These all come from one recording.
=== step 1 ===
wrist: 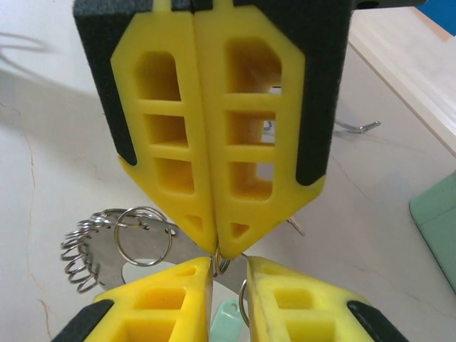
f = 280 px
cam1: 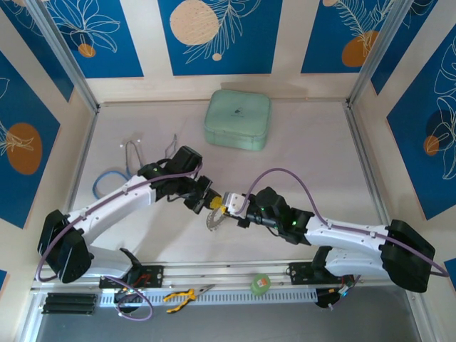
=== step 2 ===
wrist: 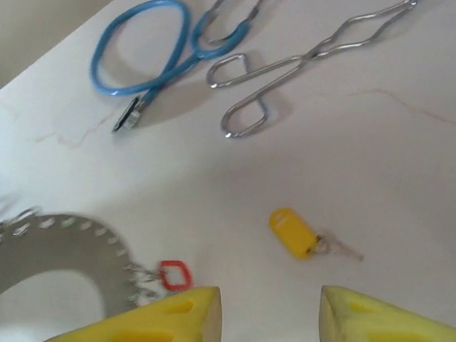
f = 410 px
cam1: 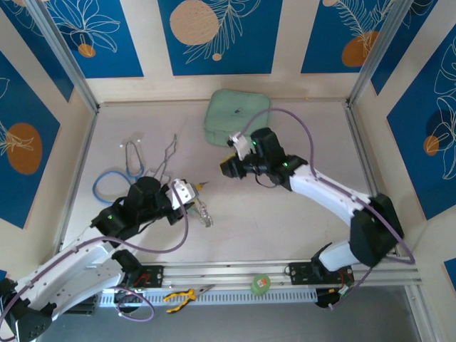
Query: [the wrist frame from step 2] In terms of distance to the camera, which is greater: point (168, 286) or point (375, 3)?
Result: Point (375, 3), by depth.
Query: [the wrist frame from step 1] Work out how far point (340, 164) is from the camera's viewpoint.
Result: Somewhere near 38.7 centimetres.
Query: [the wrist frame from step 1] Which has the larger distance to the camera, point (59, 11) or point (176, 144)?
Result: Point (59, 11) is further away.
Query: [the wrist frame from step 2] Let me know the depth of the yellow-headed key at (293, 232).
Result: It's about 30.1 centimetres away.
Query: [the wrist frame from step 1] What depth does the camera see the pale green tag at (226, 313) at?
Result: It's 22.1 centimetres away.
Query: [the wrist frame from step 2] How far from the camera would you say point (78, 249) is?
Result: The camera is 19.7 centimetres from point (78, 249).
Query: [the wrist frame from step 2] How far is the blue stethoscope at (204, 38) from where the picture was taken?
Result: Depth: 45.5 centimetres.
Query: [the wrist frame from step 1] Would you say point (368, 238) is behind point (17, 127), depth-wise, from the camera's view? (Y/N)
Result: Y.
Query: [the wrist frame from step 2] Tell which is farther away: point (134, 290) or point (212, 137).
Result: Point (212, 137) is further.
